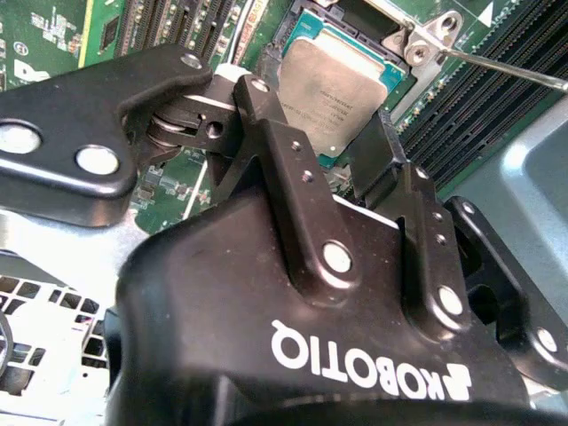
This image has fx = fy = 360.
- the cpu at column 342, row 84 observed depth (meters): 0.13
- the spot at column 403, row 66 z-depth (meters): 0.14
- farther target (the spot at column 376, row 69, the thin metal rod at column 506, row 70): spot at column 376, row 69
